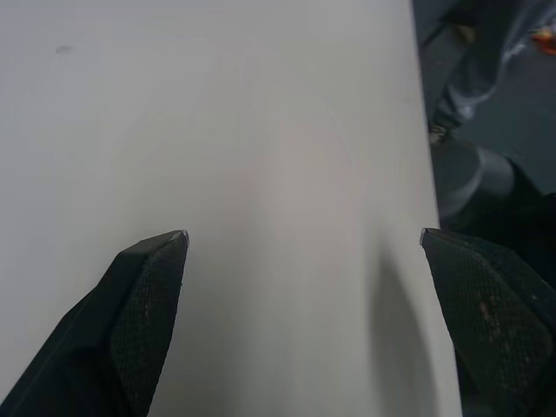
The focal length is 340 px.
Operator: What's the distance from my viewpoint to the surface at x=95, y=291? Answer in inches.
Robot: 2.6 in
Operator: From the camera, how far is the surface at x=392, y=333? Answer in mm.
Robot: 108 mm
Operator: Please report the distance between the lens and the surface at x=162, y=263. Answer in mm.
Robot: 80 mm
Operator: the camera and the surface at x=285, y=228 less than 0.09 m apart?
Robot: no
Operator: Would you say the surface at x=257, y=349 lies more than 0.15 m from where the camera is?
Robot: no
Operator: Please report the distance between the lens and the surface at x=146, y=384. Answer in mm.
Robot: 70 mm
